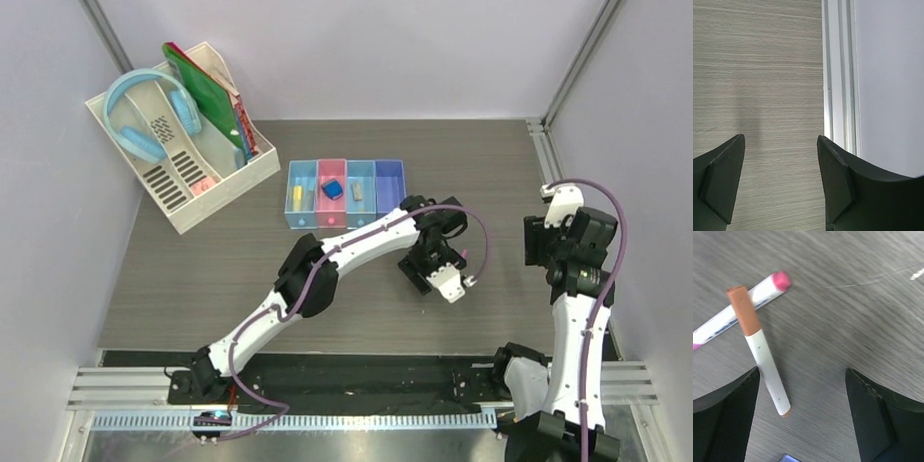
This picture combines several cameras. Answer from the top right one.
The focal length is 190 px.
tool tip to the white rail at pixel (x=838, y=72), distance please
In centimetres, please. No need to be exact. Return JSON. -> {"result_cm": 26}
